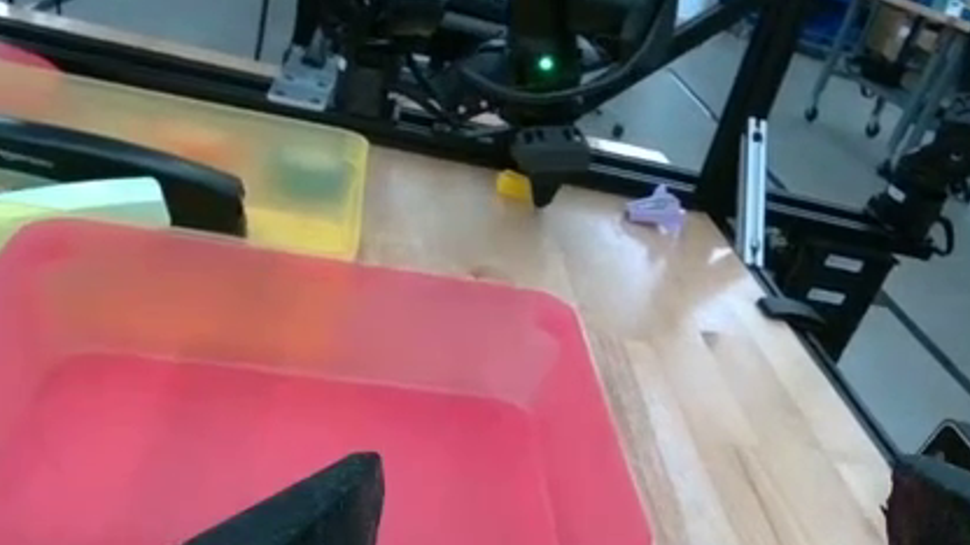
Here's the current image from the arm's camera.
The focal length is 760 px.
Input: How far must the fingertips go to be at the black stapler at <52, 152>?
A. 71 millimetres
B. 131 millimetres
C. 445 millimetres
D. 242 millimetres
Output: C
